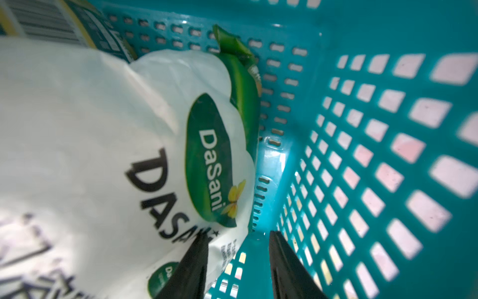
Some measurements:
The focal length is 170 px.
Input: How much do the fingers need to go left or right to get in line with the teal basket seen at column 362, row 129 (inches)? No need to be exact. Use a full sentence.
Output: The left-right offset of the teal basket seen at column 362, row 129 with respect to the end effector is 2 in right.
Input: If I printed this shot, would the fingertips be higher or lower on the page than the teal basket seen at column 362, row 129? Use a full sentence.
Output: In the shot, the fingertips appear lower than the teal basket seen at column 362, row 129.
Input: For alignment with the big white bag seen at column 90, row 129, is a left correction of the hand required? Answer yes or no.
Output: yes
